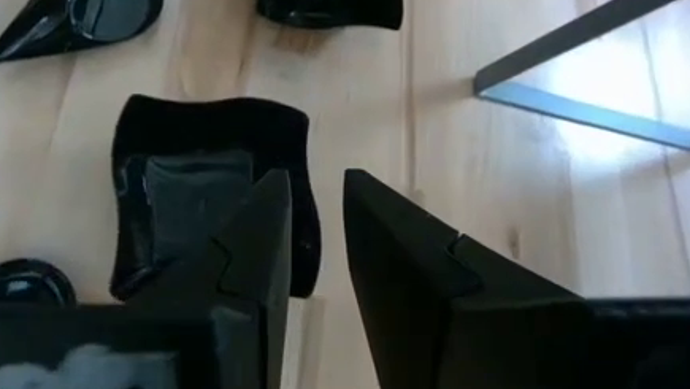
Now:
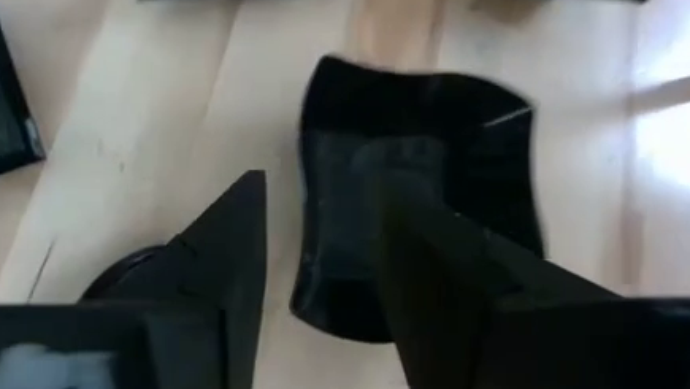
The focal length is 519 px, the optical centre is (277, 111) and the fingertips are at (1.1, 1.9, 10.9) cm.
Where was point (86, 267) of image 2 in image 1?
out of view
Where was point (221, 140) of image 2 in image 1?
[64, 172]
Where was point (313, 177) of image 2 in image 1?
[139, 190]
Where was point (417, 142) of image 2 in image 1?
[222, 155]
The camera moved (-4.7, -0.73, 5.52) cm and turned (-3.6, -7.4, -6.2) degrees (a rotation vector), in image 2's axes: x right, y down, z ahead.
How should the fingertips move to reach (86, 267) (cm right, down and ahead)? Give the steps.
Match in image 1: out of view, so can't triangulate
Depth ≈ 16.9 cm
Right of the camera = (x - centre x) * depth / focal length = (86 - 277) * 16.9 / 519 = -6.2 cm
Down from the camera = (y - centre y) * depth / focal length = (267 - 111) * 16.9 / 519 = 5.1 cm
From the fingertips = (right, down, depth) - fingertips = (-6.2, 5.1, 16.9) - (1.1, 1.9, 10.9) = (-7.3, 3.2, 6.0) cm
Would the fingertips close on that exact spot? no
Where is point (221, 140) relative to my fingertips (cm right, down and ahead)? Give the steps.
Match in image 1: (64, 172)
Lens distortion: small
Corrected for the turn = (64, 172) rotated by (3.6, 7.4, 6.2) degrees = (136, 119)
Shift in x = 136 - 221 = -85 px
Pixels from centre = 136 - 277 = -141 px
Depth = (focal length * move right - pixels from centre * move ahead) / shift = (519 * (-4.7) - (-141) * 5.52) / (-85) = (-2439.3 - (-778.32)) / (-85) = -1660.98 / (-85) = 19.5 cm
Right of the camera = (x - centre x) * depth / focal length = (221 - 277) * 19.5 / 519 = -2.1 cm
Down from the camera = (y - centre y) * depth / focal length = (140 - 111) * 19.5 / 519 = 1.1 cm
From the fingertips = (right, down, depth) - fingertips = (-2.1, 1.1, 19.5) - (1.1, 1.9, 10.9) = (-3.2, -0.8, 8.6) cm
Would the fingertips close on that exact spot? no
